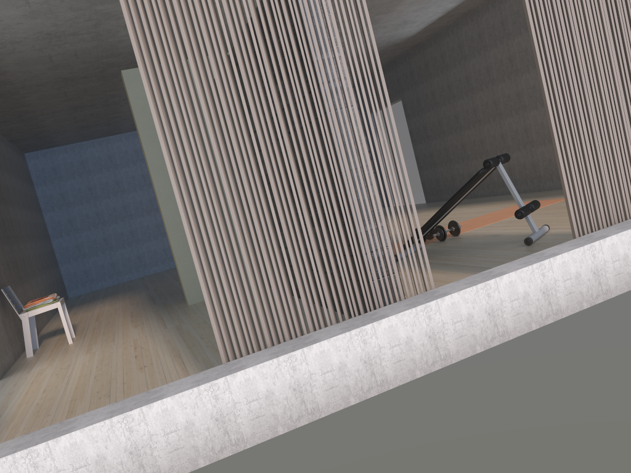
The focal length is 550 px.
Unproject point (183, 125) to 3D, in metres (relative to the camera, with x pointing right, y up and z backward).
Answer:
(-0.56, 0.47, -2.33)

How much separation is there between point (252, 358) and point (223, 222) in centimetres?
60

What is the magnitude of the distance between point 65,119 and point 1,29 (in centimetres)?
389

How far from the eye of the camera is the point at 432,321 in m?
2.48

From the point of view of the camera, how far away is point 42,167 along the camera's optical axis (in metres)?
10.1

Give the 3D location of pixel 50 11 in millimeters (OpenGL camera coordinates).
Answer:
(-2114, 1799, -4364)

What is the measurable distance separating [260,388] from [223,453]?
287 mm

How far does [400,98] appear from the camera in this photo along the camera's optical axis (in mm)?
10434

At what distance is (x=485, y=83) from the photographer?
8129 mm

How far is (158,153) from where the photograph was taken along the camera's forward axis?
224 inches

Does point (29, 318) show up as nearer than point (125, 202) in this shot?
Yes

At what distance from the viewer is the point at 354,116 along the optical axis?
3.13 m

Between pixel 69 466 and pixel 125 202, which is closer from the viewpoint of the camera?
pixel 69 466

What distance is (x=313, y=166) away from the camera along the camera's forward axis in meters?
2.51

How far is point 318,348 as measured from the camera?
2302 millimetres

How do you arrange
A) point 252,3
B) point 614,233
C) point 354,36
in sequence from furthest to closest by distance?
point 614,233, point 354,36, point 252,3

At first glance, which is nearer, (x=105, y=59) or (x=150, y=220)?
(x=105, y=59)

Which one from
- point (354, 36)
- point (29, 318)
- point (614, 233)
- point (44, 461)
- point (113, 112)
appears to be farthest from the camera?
point (113, 112)

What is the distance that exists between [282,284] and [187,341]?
193 centimetres

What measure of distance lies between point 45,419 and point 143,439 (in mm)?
1412

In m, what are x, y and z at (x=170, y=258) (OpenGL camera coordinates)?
(-2.88, -0.43, -10.84)

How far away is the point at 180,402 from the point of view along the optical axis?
211 cm

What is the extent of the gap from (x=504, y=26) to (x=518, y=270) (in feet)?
19.5
